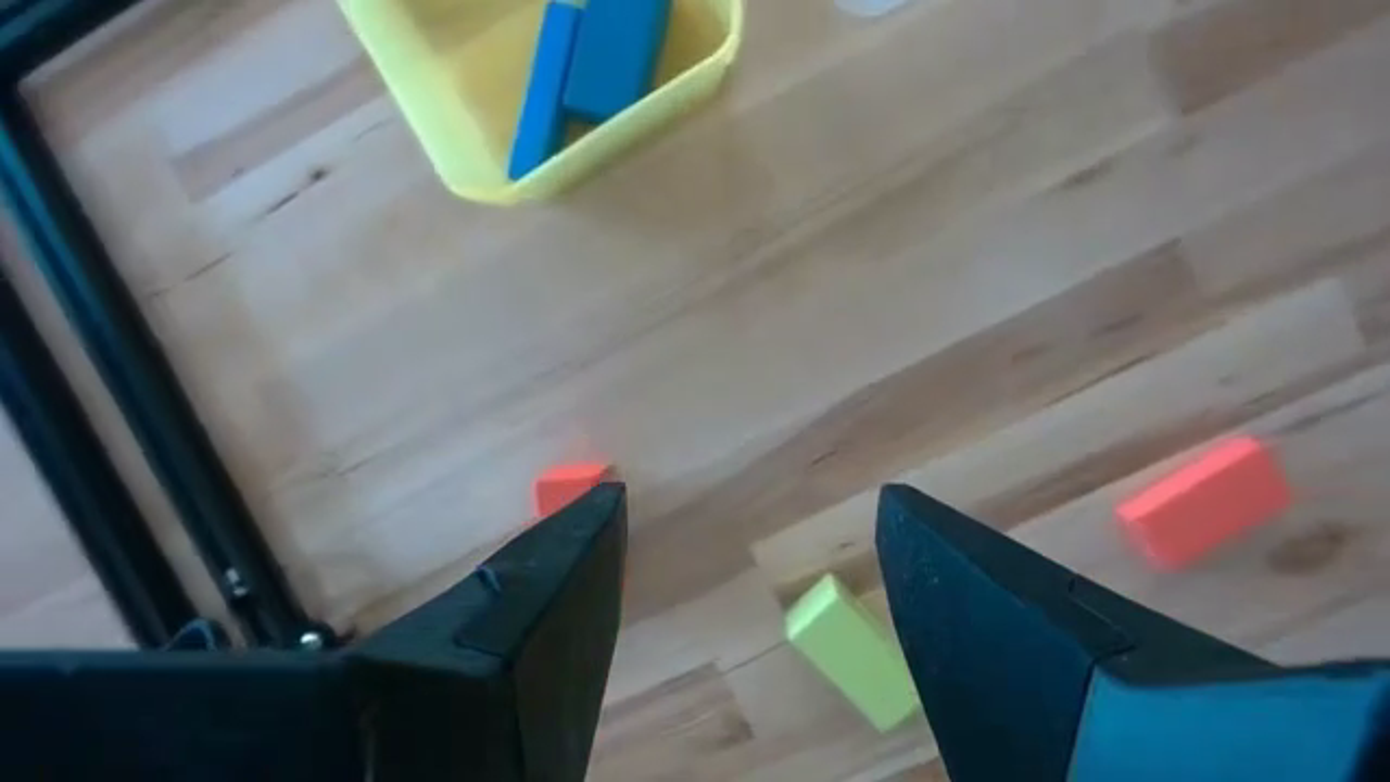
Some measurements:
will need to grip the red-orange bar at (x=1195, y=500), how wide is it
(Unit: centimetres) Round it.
Approximately 4 cm.
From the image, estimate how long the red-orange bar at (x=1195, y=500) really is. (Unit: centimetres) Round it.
Approximately 6 cm.
